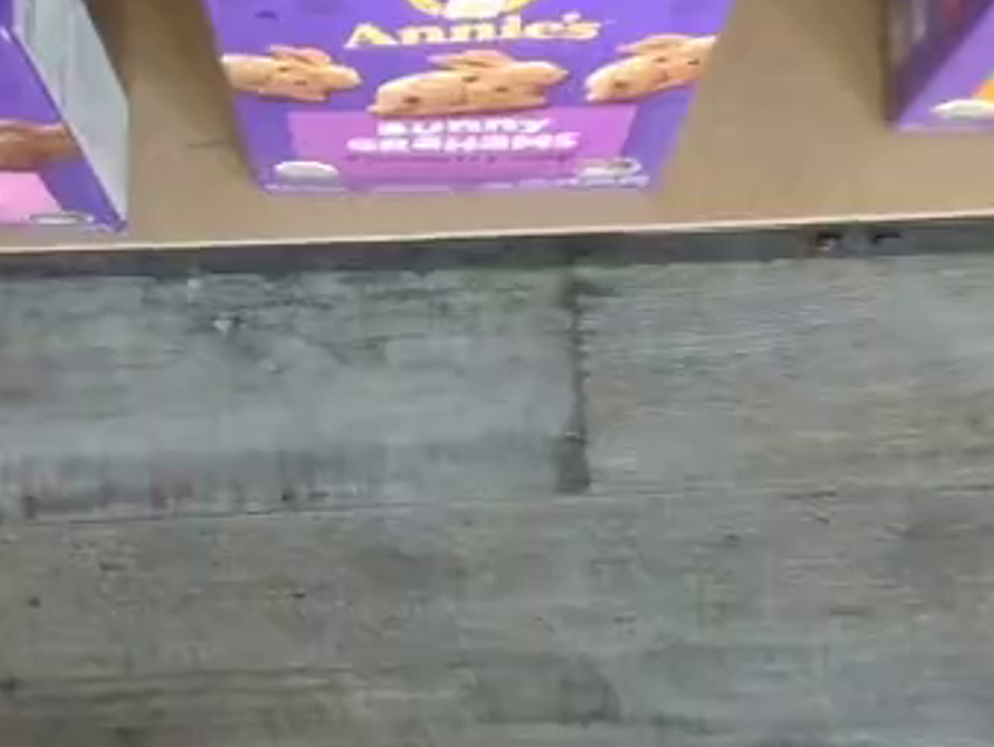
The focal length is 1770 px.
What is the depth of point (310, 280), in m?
0.687
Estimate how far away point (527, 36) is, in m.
0.479
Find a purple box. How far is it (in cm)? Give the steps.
Location: (489, 19)
Edge pixels: (213, 23), (724, 23)
Span in the image = 724 - 213 = 511 px
Real span ~ 13.7 cm
Distance = focal length * real span / span in the image = 1770 * 13.7 / 511 = 47.5 cm
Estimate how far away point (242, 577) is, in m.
0.676
